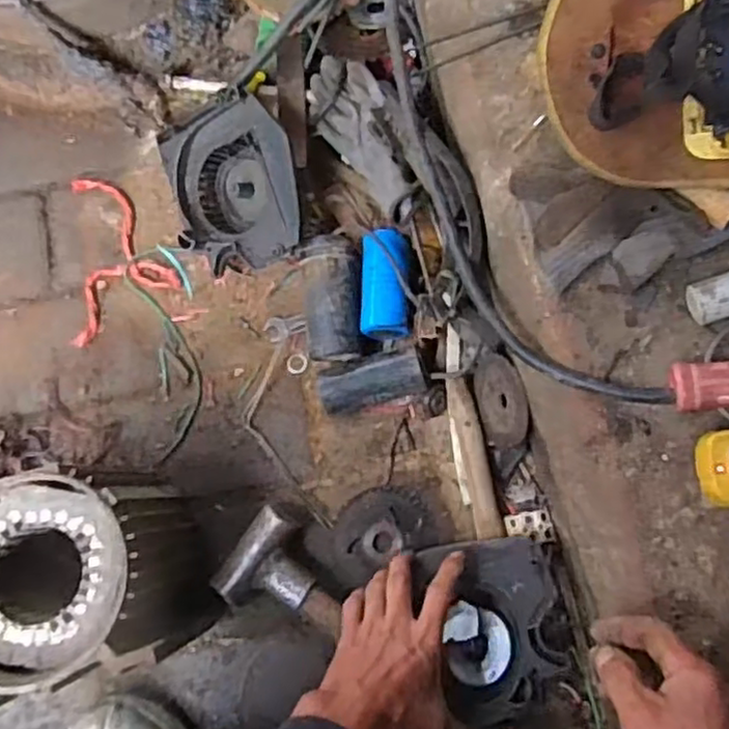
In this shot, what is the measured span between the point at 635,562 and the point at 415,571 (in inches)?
8.36

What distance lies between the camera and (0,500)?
2.066 ft

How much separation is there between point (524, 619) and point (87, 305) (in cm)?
55.4

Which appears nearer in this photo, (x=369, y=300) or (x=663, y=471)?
(x=663, y=471)

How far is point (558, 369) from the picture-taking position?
585 millimetres

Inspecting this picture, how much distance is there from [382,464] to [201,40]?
0.51 metres

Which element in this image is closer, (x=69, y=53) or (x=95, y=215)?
(x=69, y=53)

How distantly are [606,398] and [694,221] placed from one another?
0.16 m

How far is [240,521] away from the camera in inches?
29.19

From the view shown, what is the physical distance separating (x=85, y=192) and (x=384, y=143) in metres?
0.36

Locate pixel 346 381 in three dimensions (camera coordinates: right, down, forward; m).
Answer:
(-0.016, 0.015, 0.707)

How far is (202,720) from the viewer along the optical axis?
731 mm

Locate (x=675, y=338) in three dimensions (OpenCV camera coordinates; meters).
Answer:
(0.261, -0.022, 0.568)

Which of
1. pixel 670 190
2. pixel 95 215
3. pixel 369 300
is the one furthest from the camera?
pixel 95 215

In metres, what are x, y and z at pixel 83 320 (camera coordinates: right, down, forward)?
(-0.301, -0.050, 0.804)

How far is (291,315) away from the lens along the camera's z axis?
2.527ft

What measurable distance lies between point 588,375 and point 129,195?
54.9 cm

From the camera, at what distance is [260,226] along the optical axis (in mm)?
737

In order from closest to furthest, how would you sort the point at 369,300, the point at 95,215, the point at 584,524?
the point at 584,524 → the point at 369,300 → the point at 95,215

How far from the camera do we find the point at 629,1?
51.9cm

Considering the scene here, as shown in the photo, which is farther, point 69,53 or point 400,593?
point 69,53

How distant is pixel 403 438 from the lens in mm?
739

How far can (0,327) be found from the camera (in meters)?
0.81
